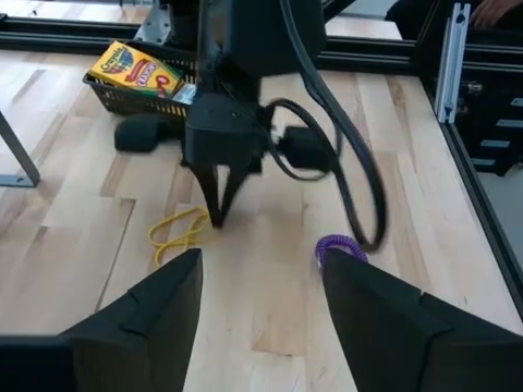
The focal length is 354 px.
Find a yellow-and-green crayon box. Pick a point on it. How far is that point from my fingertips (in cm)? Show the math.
Where the fingertips would meet: at (265, 260), depth ≈ 11.0 cm
Yellow-and-green crayon box: at (135, 74), depth ≈ 43.5 cm
Ahead = object depth - fingertip depth = 43.5 - 11.0 = 32.5 cm
Right of the fingertips ≈ -13.0 cm
Down from the fingertips ≈ -17.3 cm
Distance = √(ahead² + right² + down²) = √(32.5² + (-13.0)² + (-17.3)²) = 39.0 cm
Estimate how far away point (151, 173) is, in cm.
39.8
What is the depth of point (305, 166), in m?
0.302
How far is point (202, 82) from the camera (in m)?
0.283
